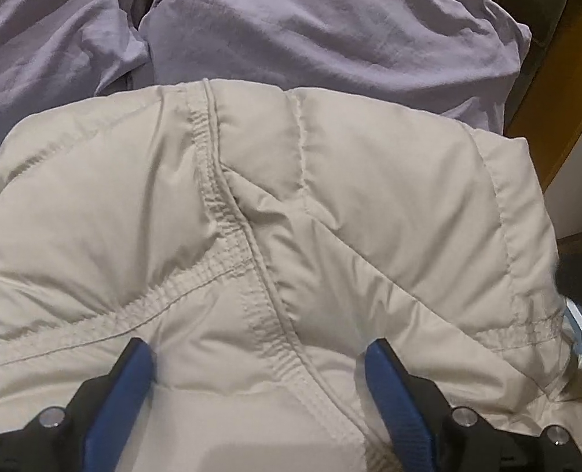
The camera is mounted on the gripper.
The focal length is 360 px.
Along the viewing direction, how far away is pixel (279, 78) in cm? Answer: Maybe 34.0 cm.
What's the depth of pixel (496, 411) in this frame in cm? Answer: The depth is 10.9 cm.
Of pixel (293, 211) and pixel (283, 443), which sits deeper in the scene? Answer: Farther: pixel (293, 211)
